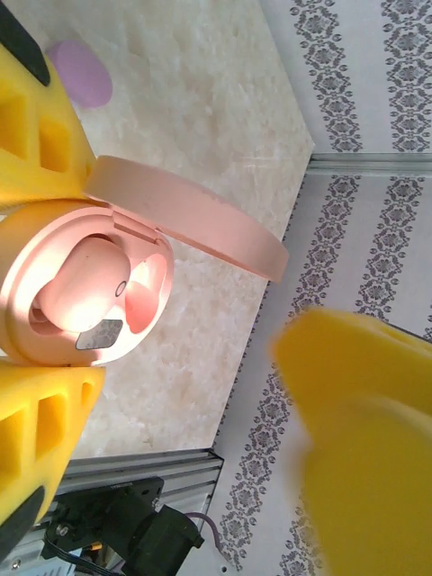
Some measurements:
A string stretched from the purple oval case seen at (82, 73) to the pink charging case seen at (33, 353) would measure 32.4 cm.
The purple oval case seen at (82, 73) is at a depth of 31.3 cm.
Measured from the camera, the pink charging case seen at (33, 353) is 7.1 cm away.
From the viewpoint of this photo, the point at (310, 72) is 65.6 cm away.
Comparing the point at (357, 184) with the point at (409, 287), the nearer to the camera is the point at (409, 287).
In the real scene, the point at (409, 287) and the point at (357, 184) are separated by 27.5 cm, point to point.
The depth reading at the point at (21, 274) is 6.5 cm.
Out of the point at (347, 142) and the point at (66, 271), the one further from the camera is the point at (347, 142).
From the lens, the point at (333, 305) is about 75.7 cm away.
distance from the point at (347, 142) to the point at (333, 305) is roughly 37.2 cm
